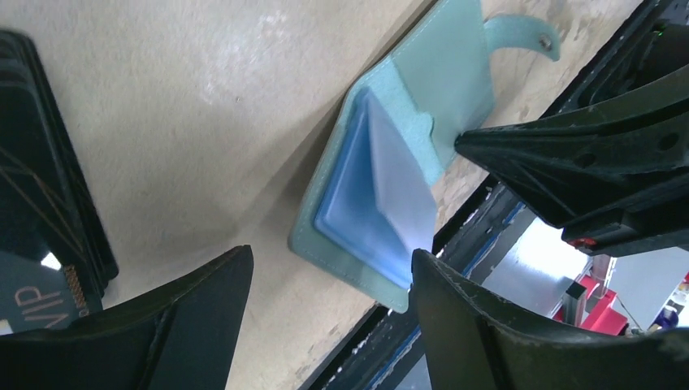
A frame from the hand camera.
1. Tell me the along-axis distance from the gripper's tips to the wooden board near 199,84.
The wooden board near 199,84 is 3 cm ahead.
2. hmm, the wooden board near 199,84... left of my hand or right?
It's left for the wooden board near 199,84.
